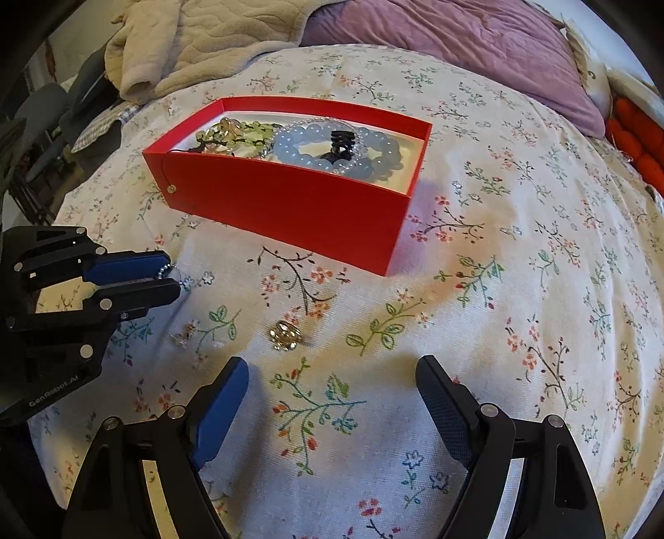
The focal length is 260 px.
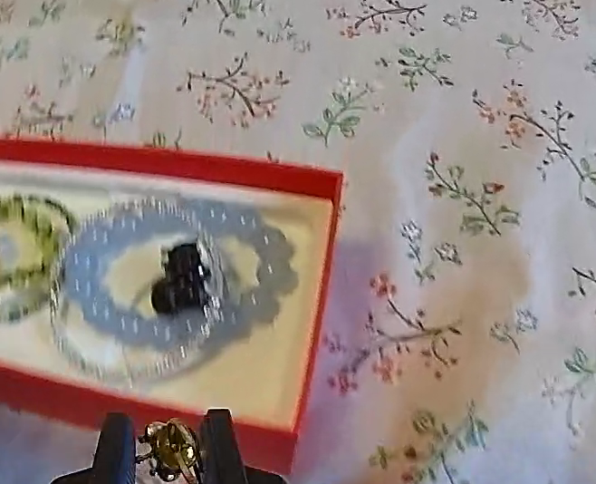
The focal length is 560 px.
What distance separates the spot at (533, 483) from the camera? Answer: 180 mm
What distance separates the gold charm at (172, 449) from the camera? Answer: 115 mm
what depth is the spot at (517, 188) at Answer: 251 mm
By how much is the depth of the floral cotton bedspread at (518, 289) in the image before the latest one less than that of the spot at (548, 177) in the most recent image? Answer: 128 mm
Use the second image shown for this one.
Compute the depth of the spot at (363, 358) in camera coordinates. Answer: 214 mm
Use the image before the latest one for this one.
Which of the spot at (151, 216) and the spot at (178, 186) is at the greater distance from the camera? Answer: The spot at (151, 216)
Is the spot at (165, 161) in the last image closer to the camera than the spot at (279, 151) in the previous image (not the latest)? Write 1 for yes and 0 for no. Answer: 0
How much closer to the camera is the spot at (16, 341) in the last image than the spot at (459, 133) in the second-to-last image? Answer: 41 mm
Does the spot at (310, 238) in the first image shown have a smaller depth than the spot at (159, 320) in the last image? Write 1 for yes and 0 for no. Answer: 1
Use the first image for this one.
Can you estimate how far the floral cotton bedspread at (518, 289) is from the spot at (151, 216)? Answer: 274 mm
